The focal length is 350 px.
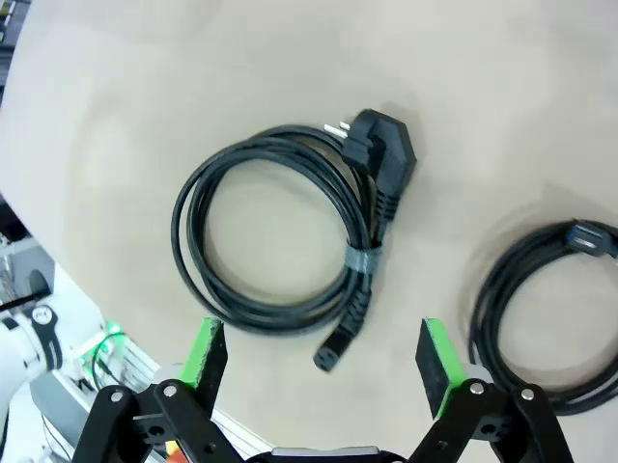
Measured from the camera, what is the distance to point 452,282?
0.699 feet

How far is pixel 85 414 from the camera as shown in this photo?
23.89 inches

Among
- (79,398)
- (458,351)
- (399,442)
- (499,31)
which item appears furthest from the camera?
(79,398)

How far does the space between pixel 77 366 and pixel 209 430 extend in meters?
0.620

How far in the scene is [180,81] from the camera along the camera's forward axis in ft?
0.815

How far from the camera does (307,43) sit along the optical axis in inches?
8.28

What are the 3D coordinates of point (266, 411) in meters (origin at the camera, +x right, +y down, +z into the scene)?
(-0.039, 0.159, 0.290)

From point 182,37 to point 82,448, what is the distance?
28.3 cm

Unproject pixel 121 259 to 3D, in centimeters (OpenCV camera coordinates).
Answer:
(-18.8, 2.3, 31.3)

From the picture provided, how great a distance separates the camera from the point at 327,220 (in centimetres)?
23.3

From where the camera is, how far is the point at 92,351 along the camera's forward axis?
1.738 feet

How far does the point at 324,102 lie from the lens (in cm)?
21.6

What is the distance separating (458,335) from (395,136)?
0.457ft

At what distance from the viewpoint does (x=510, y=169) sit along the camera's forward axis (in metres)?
0.186

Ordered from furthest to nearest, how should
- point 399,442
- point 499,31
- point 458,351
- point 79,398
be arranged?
point 79,398 → point 399,442 → point 458,351 → point 499,31

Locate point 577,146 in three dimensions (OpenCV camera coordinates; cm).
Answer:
(16.6, -5.6, 16.7)

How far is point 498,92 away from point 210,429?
0.722ft

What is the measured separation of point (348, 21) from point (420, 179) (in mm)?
115

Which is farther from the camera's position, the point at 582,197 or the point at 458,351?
the point at 458,351

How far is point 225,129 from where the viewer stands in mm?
244

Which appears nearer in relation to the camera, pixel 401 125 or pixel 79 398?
pixel 401 125

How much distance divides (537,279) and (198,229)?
247mm

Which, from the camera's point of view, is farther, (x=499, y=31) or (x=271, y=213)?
(x=271, y=213)
